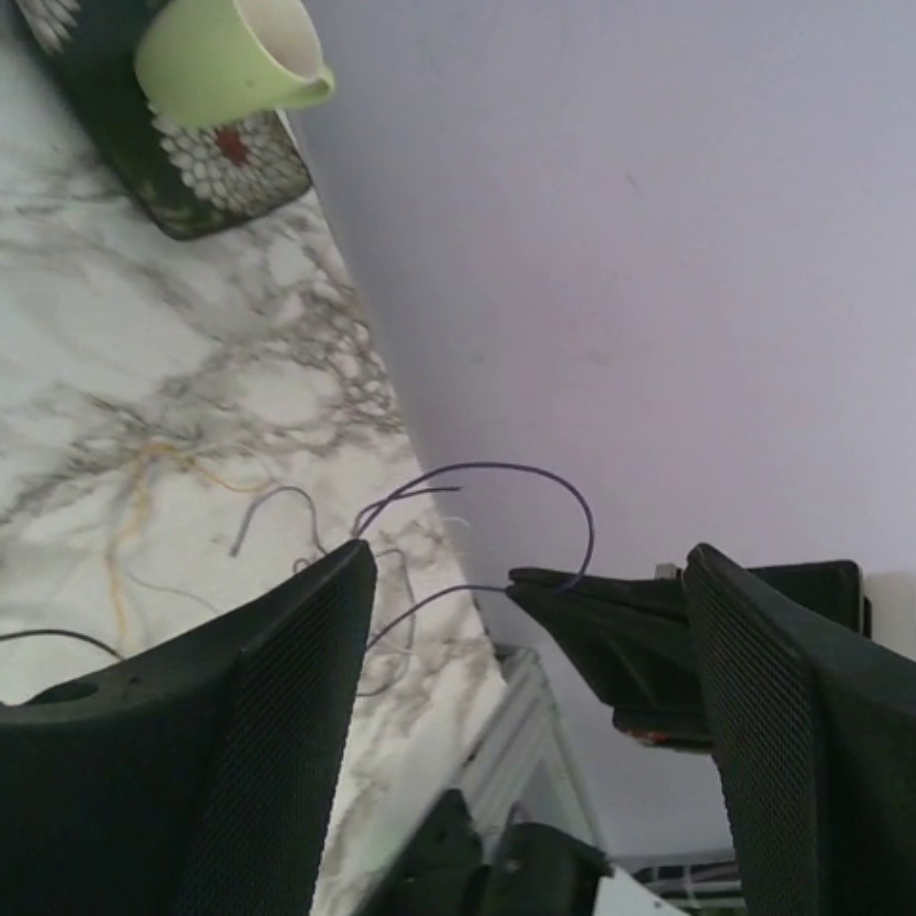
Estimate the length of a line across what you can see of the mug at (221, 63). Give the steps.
Real span ≈ 12.3 cm
Endpoints: (134, 63), (323, 63)
Span in pixels = 323 - 134 = 189 px
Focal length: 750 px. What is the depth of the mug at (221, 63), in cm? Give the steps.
Depth = focal length · real span / span in pixels = 750 · 12.3 / 189 = 48.8 cm
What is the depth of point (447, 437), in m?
0.79
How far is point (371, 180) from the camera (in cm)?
73.8
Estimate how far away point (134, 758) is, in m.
0.06
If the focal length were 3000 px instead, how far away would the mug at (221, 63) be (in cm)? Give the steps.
Depth = focal length · real span / span in pixels = 3000 · 12.3 / 189 = 195.2 cm
